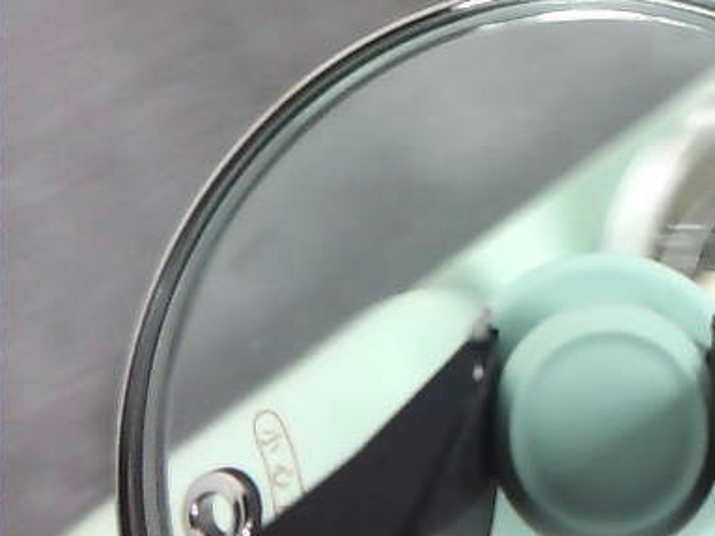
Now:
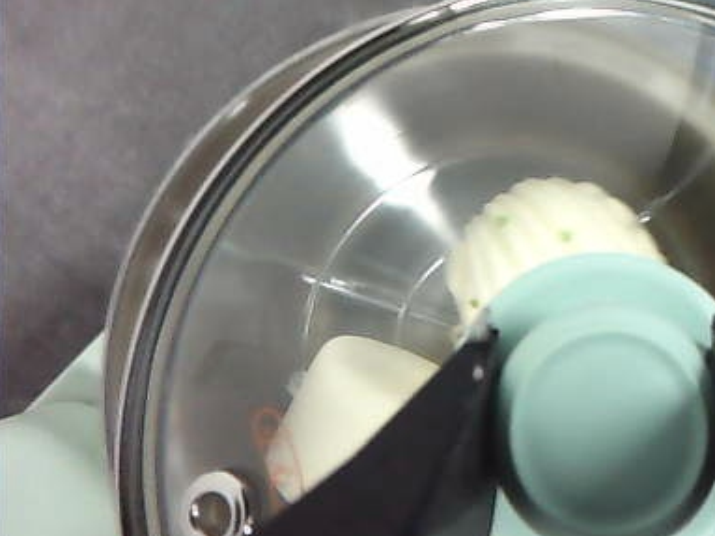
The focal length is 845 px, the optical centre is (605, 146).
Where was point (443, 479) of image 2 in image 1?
on the gripper
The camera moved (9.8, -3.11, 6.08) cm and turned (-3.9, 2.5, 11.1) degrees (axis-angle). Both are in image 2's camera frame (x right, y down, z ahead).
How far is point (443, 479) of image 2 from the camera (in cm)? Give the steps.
In image 1: it moves with the camera, so can't triangulate
Estimated depth ≈ 8.7 cm
